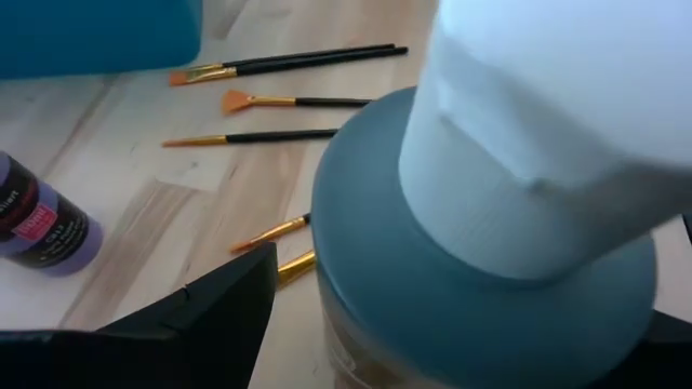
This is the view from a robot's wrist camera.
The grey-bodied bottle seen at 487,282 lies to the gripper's right.
